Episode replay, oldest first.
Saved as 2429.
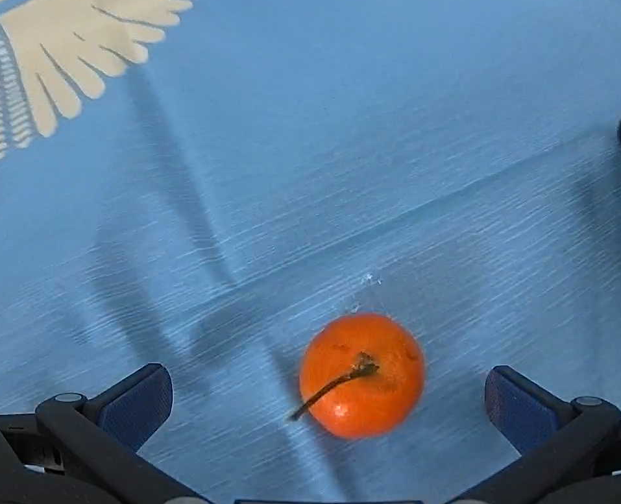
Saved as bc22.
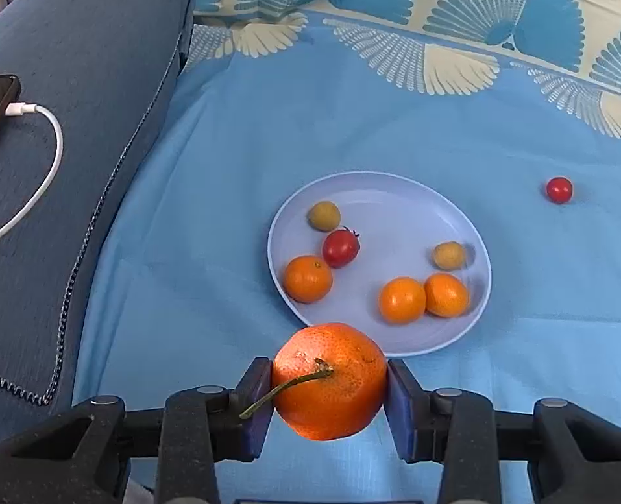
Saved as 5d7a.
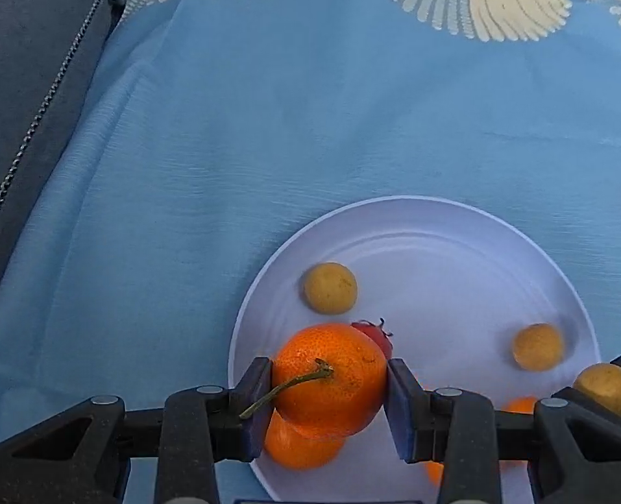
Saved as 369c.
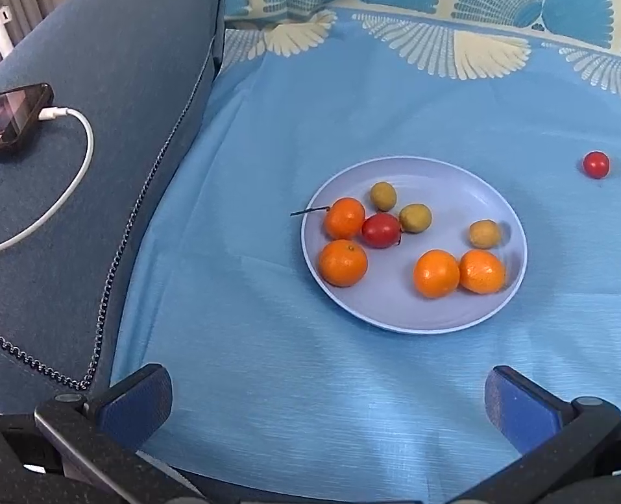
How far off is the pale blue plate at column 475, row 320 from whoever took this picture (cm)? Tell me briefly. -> Looks like 36.6 centimeters.
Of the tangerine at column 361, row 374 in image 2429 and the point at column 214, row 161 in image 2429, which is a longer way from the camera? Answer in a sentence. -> My answer is the point at column 214, row 161 in image 2429.
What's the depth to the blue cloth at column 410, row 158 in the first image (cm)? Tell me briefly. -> Maybe 18.8 centimeters.
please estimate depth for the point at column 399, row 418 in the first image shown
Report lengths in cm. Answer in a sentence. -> The depth is 13.1 centimeters.
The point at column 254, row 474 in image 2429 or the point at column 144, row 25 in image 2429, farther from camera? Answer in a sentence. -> The point at column 144, row 25 in image 2429 is farther.
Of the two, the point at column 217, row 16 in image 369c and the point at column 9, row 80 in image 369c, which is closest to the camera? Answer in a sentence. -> The point at column 9, row 80 in image 369c is in front.
